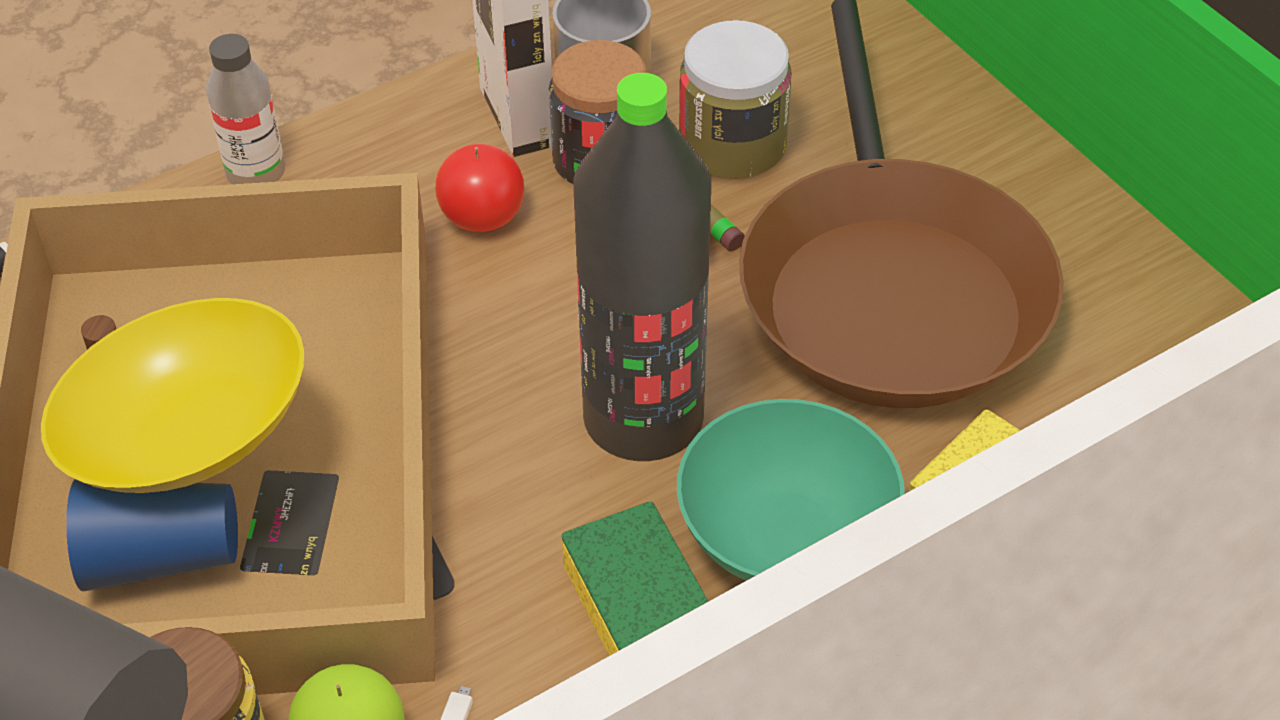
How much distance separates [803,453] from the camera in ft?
4.438

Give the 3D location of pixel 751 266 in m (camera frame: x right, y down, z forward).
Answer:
(0.084, -0.070, 1.448)

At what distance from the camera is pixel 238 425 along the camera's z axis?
4.276 ft

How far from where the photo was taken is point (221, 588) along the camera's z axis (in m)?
1.299

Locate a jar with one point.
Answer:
[735,98]

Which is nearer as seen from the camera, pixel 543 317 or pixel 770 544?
pixel 770 544

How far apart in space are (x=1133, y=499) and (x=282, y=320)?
696 millimetres

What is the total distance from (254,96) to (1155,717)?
0.839 metres

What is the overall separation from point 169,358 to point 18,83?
1.528m

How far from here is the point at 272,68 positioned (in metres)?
2.745

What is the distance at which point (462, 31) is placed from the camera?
9.173 ft

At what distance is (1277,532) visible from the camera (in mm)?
923

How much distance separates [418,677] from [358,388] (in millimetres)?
255

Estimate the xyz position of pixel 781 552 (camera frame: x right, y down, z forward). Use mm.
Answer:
(97, 131, 1315)

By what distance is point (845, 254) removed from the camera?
4.914ft

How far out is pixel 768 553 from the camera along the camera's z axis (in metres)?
1.314

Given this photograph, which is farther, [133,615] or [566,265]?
[566,265]

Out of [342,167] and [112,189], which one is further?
[112,189]

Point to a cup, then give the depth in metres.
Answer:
(148, 532), 1.252 metres
